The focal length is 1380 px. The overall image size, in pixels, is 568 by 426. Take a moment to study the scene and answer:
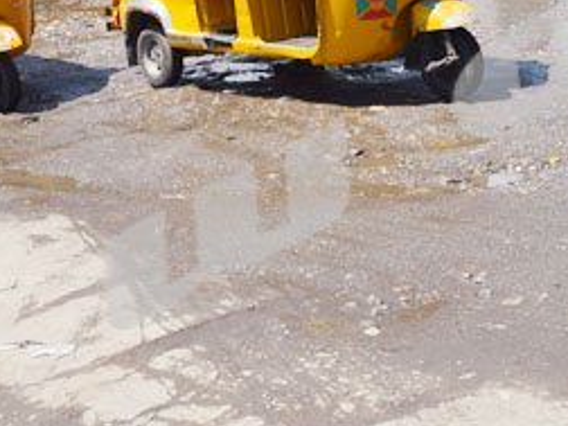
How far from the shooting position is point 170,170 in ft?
29.4

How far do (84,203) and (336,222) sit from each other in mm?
1697

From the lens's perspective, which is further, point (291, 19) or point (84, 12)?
point (84, 12)

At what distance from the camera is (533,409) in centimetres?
505

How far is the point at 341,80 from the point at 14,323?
5.08 m

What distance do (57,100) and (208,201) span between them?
3.65 meters

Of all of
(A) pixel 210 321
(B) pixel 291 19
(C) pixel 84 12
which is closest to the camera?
(A) pixel 210 321

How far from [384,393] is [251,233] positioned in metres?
2.30

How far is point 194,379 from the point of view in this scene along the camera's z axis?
5.68m

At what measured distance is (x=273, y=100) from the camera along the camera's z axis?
10.7 m

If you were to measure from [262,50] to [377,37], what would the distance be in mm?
1028

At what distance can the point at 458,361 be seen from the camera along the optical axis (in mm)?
5555

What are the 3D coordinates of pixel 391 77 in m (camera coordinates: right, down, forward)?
(0.85, -1.08, 10.95)

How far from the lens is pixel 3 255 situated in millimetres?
7480

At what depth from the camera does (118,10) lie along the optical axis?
11843 millimetres

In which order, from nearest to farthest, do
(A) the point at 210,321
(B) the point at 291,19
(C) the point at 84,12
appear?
(A) the point at 210,321 < (B) the point at 291,19 < (C) the point at 84,12

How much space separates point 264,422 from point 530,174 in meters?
3.24

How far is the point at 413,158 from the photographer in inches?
338

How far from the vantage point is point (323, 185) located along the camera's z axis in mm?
8264

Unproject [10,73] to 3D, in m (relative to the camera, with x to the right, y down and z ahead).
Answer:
(-2.15, -1.10, 11.03)

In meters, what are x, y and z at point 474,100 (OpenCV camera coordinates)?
(1.36, -0.80, 9.76)

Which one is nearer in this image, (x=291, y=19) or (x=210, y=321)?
(x=210, y=321)
